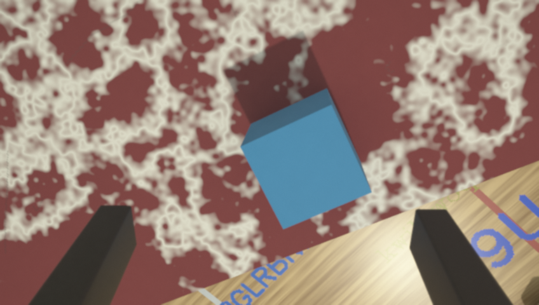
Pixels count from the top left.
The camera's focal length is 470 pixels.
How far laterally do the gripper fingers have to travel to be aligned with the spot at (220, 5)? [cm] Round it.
left: 2 cm
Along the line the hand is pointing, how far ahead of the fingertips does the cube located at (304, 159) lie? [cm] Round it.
6 cm
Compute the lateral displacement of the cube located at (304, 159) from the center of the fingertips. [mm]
right: 11 mm
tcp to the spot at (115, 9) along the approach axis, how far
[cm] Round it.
10 cm
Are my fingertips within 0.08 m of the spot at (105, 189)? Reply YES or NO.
NO
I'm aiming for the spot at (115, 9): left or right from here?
left
